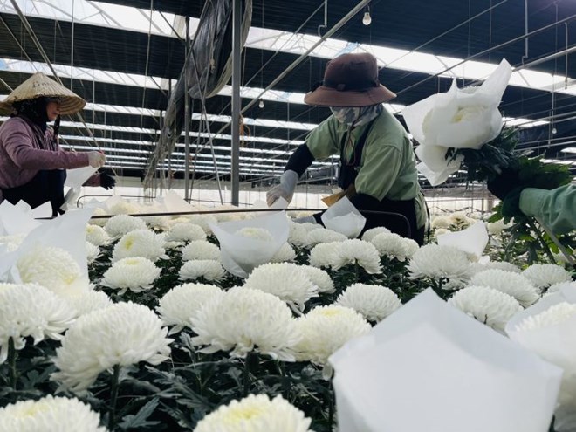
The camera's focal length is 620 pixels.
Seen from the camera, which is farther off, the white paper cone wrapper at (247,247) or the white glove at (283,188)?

the white glove

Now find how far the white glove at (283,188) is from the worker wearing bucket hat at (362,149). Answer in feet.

about 1.3 ft

